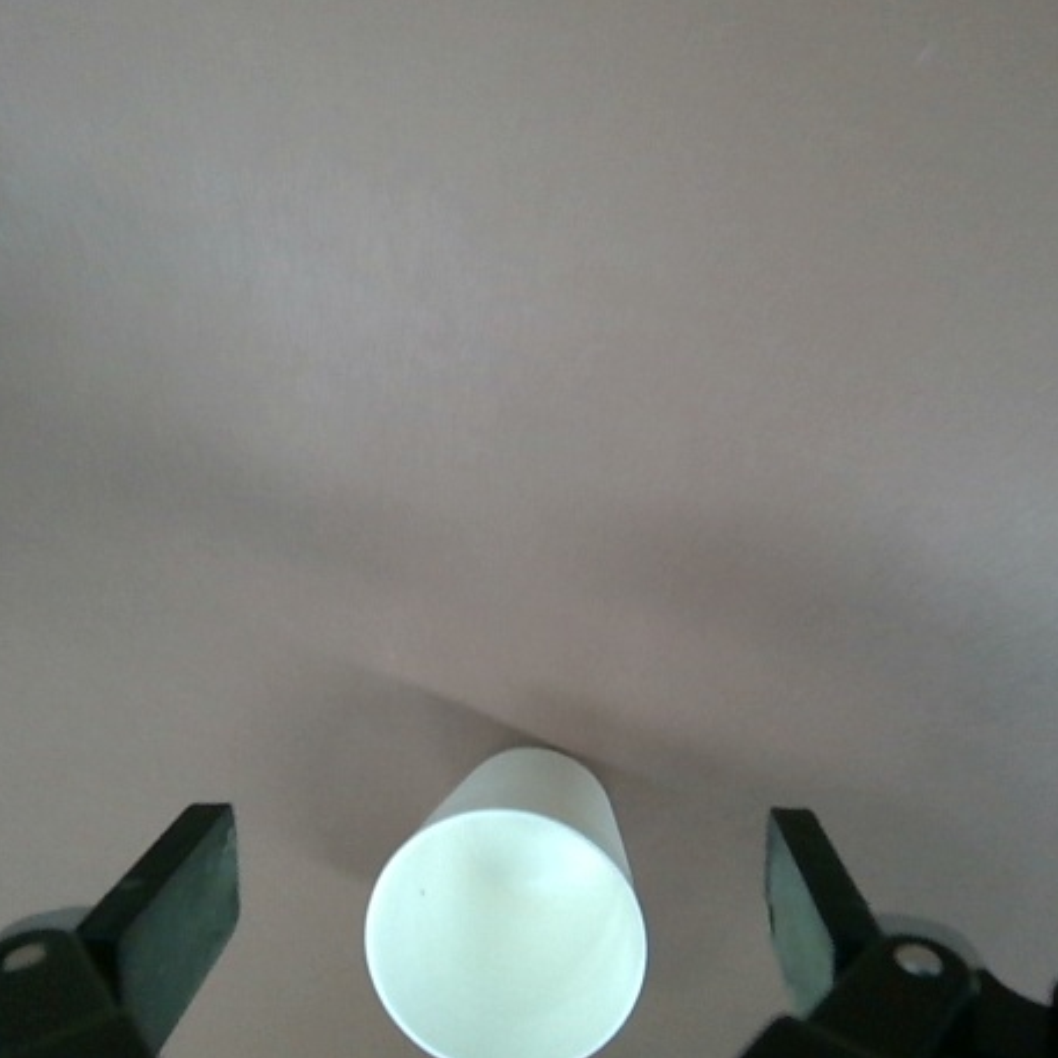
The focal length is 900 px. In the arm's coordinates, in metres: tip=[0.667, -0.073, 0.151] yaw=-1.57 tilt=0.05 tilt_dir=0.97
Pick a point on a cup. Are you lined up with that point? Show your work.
Cup: at (546, 922)
Spot straight below the gripper: (547, 665)
Gap right in the image ≈ -0.001 m
Gap up in the image ≈ -0.083 m
Image right, in the arm's axes = (cos(yaw), sin(yaw)) = (cos(-1.57), sin(-1.57)) = (0.001, -1.000)
Image up, in the arm's axes = (-sin(yaw), cos(yaw)) = (1.000, 0.001)
Move = gap right × image right + gap up × image up = -0.001 × (0.001, -1.000) + (-0.083) × (1.000, 0.001) = (-0.083, 0.001) m
Target = tip + move = (0.667, -0.073) + (-0.083, 0.001) = (0.584, -0.072) m
Distance to move = √((-0.083)² + 0.001²) = 0.083 m
Lined up (within 0.02 m)? 0.083 ≥ 0.02, so no
